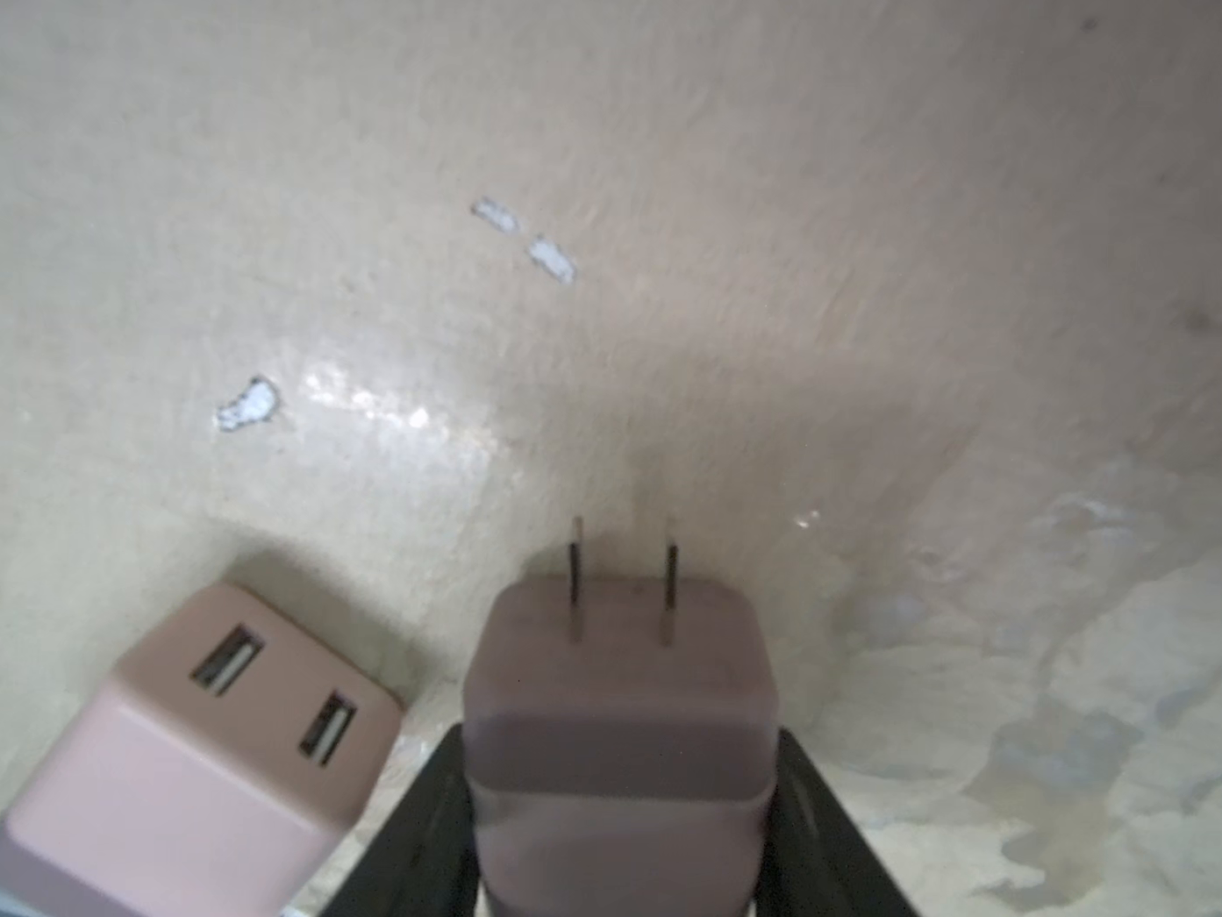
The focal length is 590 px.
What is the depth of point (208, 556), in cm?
10.0
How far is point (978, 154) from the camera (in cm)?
7.7
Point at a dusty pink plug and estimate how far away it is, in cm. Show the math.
Position in the image: (201, 786)
Opposite edges: (85, 707), (308, 876)
Size in the image = √((308 − 85)² + (876 − 707)²) = 280 px
Physical size ≈ 3.8 cm
Depth = focal length × physical size ÷ size in the image = 590 × 3.8 ÷ 280 = 8.0 cm
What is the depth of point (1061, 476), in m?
0.090
